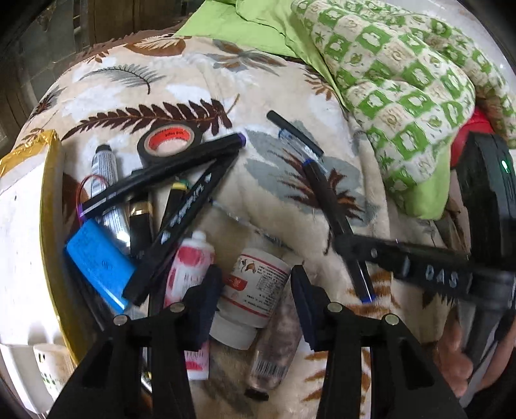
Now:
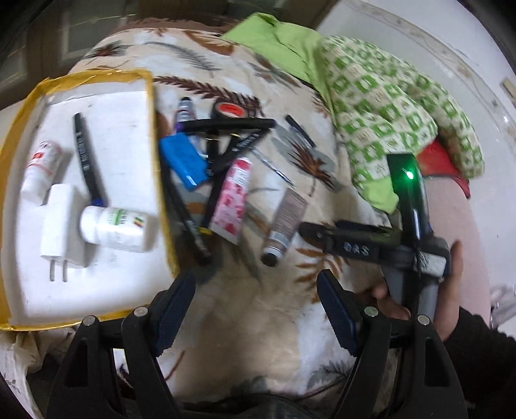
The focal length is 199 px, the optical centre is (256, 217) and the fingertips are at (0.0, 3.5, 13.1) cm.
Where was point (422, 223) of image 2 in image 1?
out of view
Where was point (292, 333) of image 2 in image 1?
out of view
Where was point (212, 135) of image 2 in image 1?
[139, 204]
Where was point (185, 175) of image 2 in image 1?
[108, 296]
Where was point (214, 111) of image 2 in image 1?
[143, 153]
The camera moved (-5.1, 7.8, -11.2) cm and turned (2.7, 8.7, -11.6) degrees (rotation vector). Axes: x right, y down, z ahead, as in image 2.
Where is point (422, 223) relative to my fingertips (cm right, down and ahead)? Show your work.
Same point in image 1: out of view, so can't triangulate
Depth by eye ≈ 12.1 cm
Right of the camera ≈ 13.7 cm
Down from the camera ≈ 0.5 cm
Offset = (right, down, depth) - fingertips = (13.7, 0.5, 12.1) - (0.0, 3.5, 13.1) = (13.7, -3.0, -1.0) cm
Would closing now pinch that exact spot? no
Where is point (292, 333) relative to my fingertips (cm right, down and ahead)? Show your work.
Same point in image 1: out of view, so can't triangulate
Depth by eye ≈ 16.5 cm
Right of the camera ≈ 3.5 cm
Down from the camera ≈ 11.1 cm
Offset = (right, down, depth) - fingertips = (3.5, 11.1, 16.5) - (0.0, 3.5, 13.1) = (3.5, 7.6, 3.4) cm
Would closing now pinch that exact spot? no
